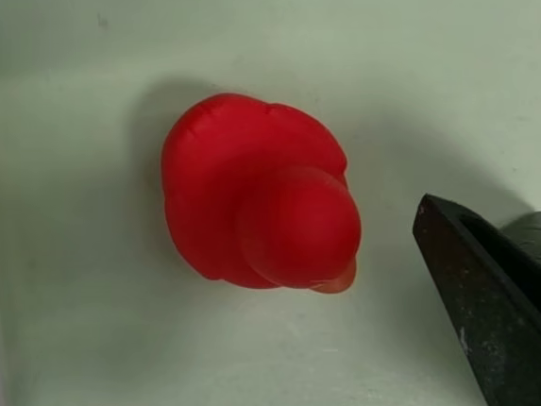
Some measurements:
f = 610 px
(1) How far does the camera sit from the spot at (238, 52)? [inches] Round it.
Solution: 7 in
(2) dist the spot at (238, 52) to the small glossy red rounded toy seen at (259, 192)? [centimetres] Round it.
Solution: 5 cm
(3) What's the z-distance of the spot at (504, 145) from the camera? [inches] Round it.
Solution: 7 in
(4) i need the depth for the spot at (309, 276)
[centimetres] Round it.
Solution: 13 cm
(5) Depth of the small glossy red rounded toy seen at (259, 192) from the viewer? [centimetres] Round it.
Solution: 14 cm
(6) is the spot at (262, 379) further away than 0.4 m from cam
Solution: Nope
